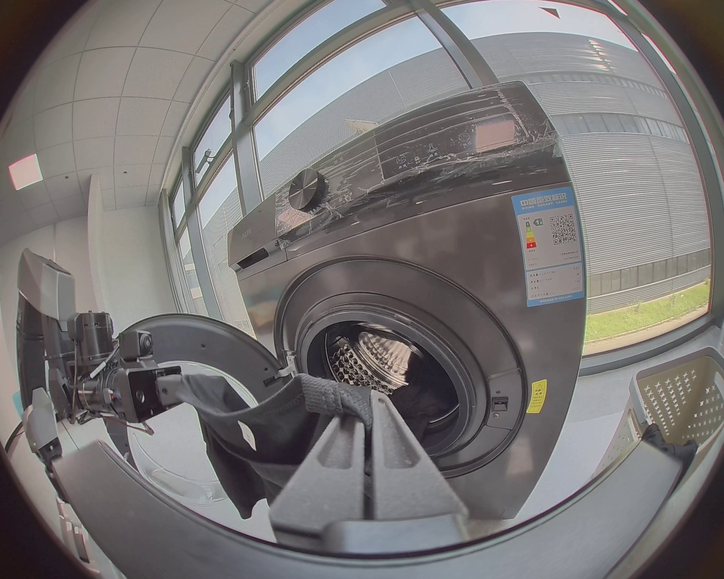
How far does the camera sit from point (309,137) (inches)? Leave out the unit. 39.5
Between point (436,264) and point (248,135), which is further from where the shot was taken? point (248,135)
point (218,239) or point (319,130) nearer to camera point (319,130)
